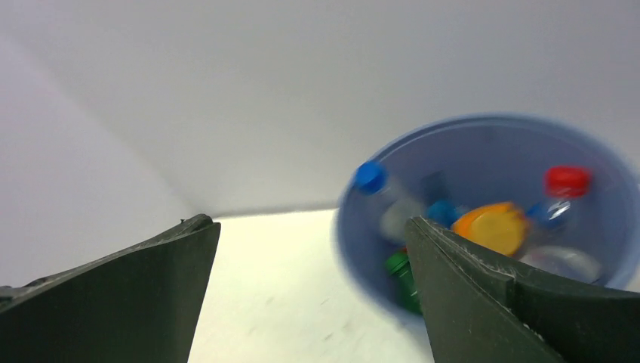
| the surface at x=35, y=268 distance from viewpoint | 24 inches |
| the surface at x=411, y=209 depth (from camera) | 14 inches |
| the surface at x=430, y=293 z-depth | 5 inches |
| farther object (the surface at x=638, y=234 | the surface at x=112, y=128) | the surface at x=112, y=128 |
